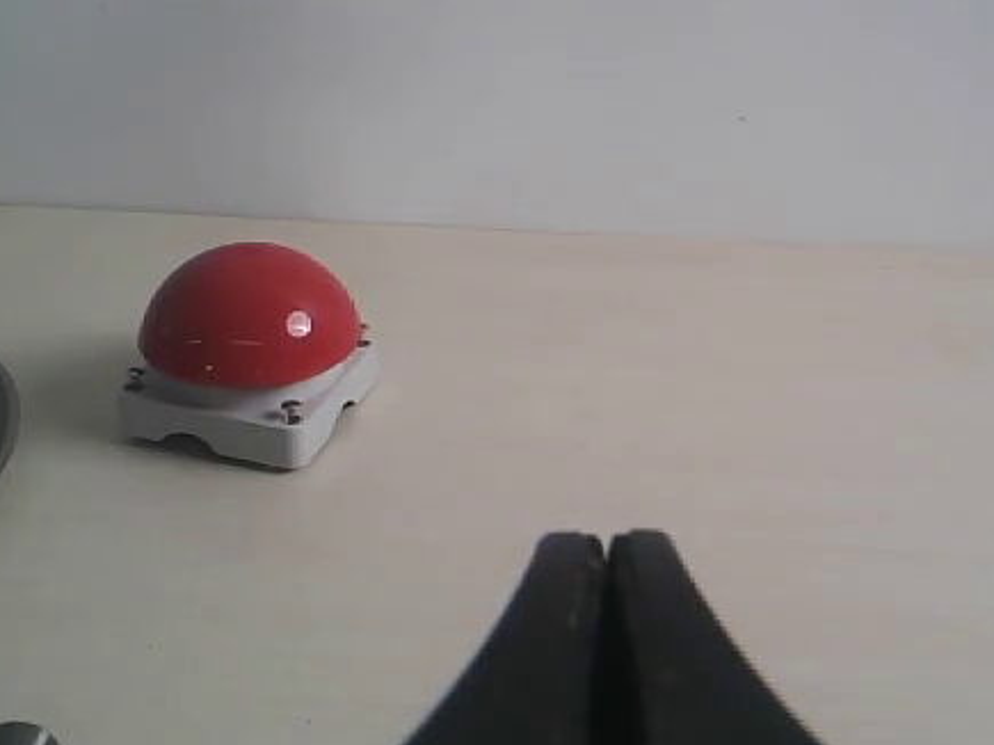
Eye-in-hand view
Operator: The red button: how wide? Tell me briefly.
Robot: The red button: about 0.084 m.
